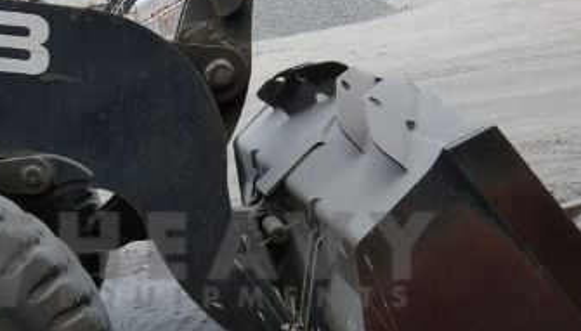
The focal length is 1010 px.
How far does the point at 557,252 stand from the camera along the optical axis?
286 centimetres

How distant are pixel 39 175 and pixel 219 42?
2.90 ft

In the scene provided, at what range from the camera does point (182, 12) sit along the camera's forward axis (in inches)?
138

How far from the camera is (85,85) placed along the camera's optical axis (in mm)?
2971

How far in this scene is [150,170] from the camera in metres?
3.03

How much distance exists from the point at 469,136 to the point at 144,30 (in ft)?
3.19

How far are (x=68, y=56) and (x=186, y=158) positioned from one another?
18.4 inches

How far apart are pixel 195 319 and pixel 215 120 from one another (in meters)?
1.88

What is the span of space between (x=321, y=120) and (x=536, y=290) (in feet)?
4.47

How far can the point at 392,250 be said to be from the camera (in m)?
2.82

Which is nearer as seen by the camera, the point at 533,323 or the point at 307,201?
the point at 533,323

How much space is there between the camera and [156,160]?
9.94ft

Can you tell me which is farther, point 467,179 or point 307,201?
point 307,201

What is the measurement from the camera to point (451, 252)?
9.20 ft

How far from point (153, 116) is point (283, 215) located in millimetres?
819

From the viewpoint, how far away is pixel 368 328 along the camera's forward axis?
2.82 metres

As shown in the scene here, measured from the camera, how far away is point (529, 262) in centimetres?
283

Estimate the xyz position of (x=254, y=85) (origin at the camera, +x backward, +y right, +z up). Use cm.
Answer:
(-1444, -53, 113)

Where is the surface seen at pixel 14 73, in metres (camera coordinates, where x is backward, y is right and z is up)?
(-2.93, -0.81, 0.27)

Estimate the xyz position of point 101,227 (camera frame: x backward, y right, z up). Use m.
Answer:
(-3.54, -0.67, -0.22)
